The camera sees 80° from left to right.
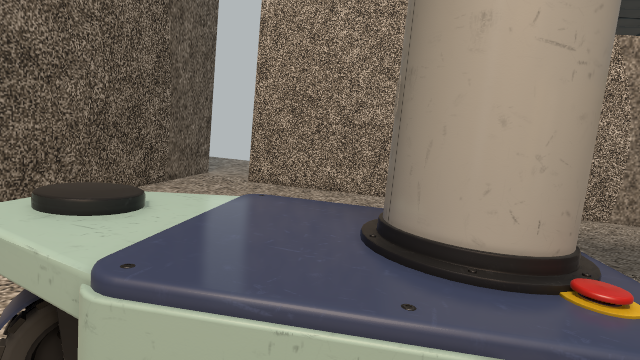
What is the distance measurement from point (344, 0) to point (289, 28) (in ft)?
1.134

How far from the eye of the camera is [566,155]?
264 millimetres

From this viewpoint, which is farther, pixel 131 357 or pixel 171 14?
pixel 171 14

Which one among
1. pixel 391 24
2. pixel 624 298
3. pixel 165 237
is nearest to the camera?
pixel 624 298

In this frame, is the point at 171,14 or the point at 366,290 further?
the point at 171,14

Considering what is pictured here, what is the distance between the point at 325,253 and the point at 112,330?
0.485ft

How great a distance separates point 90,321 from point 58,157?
135.1 cm

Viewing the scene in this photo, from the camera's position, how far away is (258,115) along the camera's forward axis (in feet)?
7.453

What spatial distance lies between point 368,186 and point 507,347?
2.053m

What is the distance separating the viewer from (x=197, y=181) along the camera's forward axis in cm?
214.0

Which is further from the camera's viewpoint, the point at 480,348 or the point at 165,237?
the point at 165,237

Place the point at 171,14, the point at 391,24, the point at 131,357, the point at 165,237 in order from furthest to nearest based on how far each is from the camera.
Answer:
the point at 391,24
the point at 171,14
the point at 165,237
the point at 131,357

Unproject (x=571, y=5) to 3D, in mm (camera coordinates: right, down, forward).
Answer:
(164, -114, 248)

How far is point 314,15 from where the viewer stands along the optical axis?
2.169 m

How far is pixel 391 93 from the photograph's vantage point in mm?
2161

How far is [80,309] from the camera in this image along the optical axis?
0.222 m

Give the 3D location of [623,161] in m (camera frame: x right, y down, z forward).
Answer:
(1.629, -0.099, 2.046)

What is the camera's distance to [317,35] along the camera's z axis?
2179 mm

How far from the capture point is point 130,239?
0.967ft

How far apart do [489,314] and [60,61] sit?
1.511 m

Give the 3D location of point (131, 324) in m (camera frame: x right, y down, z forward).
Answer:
(-0.104, 0.080, 0.211)

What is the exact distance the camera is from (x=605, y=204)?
2.080m
